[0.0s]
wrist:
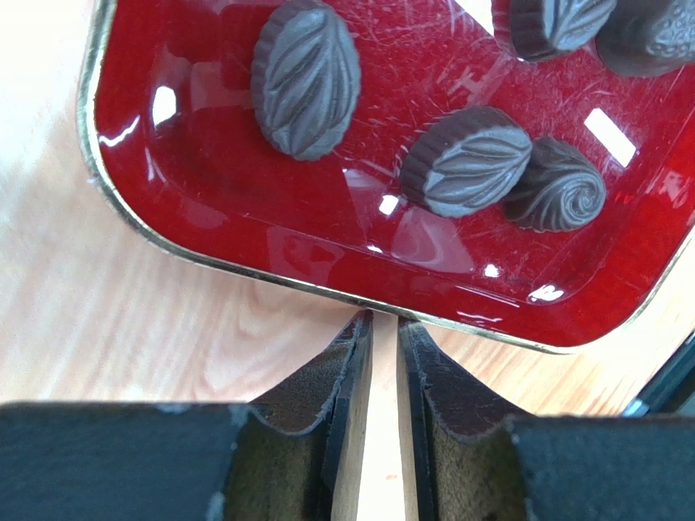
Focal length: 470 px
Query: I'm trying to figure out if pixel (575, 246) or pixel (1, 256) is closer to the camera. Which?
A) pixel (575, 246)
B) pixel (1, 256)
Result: B
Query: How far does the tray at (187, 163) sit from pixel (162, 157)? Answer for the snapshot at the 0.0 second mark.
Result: 0.6 centimeters.
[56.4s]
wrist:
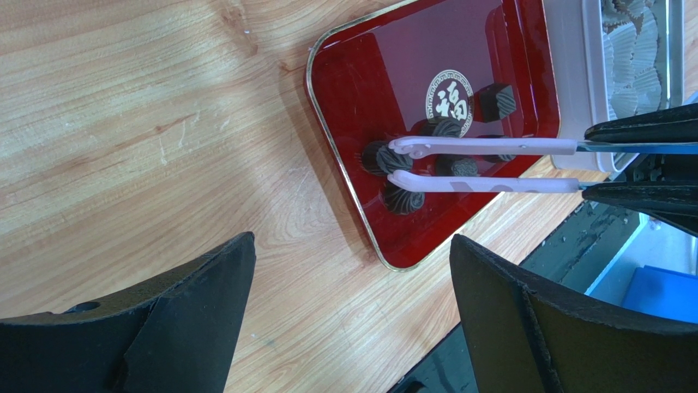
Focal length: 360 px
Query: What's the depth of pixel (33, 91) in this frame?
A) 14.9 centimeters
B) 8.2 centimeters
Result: A
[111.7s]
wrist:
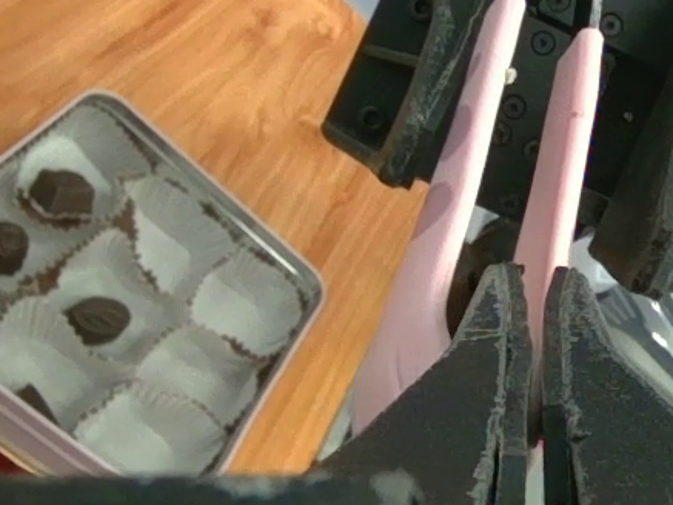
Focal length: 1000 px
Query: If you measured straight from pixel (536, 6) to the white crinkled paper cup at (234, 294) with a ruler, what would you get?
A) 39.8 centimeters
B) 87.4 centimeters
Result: A
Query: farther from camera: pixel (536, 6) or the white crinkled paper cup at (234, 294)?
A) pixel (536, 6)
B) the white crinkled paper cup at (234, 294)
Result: B
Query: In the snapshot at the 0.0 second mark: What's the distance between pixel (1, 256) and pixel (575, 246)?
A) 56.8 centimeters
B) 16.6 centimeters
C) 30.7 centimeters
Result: B
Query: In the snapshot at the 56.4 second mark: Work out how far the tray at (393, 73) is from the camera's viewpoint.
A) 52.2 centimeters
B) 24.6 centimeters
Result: B
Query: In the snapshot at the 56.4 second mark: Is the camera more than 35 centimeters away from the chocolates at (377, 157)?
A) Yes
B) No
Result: B
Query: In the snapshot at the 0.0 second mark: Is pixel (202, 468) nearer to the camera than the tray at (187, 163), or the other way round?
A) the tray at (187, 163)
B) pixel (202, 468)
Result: B
